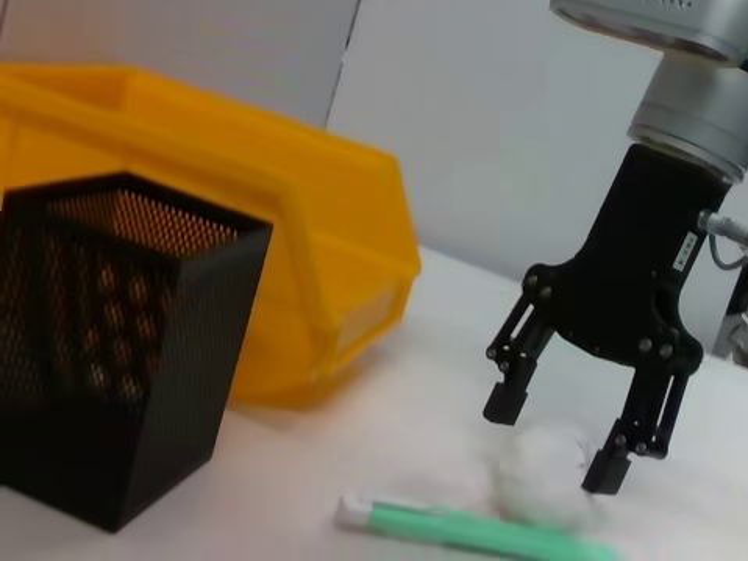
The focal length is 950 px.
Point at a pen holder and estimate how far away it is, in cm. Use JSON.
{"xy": [130, 275], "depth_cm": 32.9}
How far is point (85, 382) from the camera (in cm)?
33.9
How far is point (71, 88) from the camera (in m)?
0.54
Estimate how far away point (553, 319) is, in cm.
44.9
